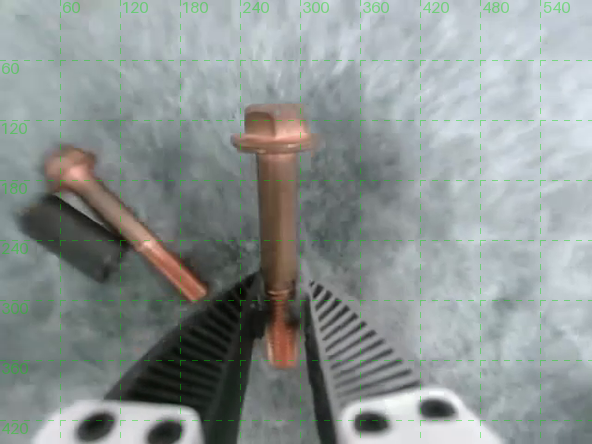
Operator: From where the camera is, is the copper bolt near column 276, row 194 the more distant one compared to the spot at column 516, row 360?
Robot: No.
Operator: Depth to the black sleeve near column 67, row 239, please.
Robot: About 6.4 in.
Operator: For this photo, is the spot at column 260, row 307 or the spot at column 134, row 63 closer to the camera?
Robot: The spot at column 260, row 307.
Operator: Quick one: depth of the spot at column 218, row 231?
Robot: About 6.5 in.
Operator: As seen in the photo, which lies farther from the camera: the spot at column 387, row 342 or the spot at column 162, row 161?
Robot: The spot at column 162, row 161.
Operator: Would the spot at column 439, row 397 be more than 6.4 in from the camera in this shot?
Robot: No.
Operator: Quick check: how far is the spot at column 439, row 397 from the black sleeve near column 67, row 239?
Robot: About 5.7 in.
